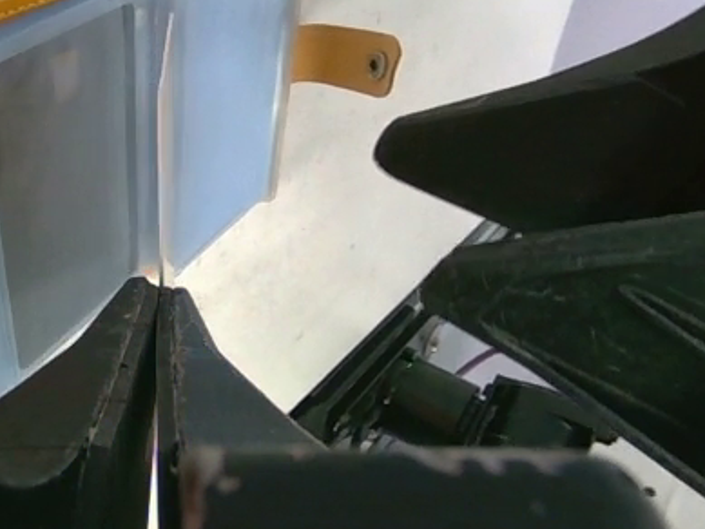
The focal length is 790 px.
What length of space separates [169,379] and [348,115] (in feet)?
0.910

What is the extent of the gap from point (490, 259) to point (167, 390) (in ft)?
0.274

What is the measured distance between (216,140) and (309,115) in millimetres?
82

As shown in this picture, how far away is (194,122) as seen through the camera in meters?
0.229

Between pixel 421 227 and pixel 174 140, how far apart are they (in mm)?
344

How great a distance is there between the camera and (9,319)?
0.184 m

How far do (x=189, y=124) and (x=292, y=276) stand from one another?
158mm

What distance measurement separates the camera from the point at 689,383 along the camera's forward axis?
0.582 feet

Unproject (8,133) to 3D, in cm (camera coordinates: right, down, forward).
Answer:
(-7.5, -2.9, 15.9)

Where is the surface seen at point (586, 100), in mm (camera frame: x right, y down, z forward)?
(56, -40, 204)

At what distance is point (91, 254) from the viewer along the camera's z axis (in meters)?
0.207

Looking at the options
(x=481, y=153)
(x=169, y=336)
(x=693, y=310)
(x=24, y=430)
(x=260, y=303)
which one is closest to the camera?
(x=24, y=430)

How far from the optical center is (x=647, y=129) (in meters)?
0.212

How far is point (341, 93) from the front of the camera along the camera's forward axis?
342mm

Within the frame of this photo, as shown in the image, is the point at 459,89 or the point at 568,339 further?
the point at 459,89

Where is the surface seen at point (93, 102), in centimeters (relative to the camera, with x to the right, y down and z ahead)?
(-6.3, -4.0, 18.4)

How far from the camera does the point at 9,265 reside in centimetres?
17.7

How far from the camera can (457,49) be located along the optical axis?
1.535 ft

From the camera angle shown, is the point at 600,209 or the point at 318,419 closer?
the point at 600,209

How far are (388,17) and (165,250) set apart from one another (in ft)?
0.561

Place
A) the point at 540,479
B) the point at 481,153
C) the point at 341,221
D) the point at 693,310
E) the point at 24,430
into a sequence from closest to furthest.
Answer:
the point at 540,479, the point at 24,430, the point at 693,310, the point at 481,153, the point at 341,221

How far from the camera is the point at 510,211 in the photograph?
0.221 metres
